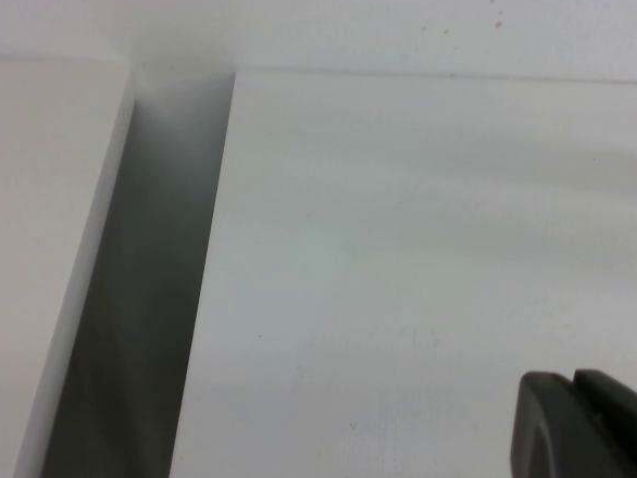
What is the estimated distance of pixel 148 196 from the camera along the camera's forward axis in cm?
64.9

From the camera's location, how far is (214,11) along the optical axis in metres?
0.534

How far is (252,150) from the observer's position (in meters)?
0.475

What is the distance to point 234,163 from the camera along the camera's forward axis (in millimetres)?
461

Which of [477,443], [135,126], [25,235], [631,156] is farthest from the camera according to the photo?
[135,126]

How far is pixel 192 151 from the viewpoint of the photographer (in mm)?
620

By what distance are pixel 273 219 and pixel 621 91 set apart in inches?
13.98

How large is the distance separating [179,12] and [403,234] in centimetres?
27.3

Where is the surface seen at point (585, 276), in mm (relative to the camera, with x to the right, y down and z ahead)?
(155, 22, 386)

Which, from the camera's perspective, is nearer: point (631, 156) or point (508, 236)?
point (508, 236)

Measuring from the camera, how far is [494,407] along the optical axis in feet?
1.011

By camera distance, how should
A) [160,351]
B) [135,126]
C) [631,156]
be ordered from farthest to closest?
[160,351] > [135,126] > [631,156]

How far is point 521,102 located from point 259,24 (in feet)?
0.741

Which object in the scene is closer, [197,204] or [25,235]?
[25,235]

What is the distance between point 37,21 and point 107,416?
400 millimetres

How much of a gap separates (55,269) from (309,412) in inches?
6.68

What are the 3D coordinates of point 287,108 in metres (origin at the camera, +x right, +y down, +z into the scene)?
(-0.025, -0.104, 0.525)

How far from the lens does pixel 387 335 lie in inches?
13.43

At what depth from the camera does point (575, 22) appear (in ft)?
1.812

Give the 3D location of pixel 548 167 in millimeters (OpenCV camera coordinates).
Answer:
(165, -51, 478)

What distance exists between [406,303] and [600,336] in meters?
0.102

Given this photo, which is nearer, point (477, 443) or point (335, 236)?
point (477, 443)

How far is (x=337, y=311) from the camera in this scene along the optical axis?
1.158 ft
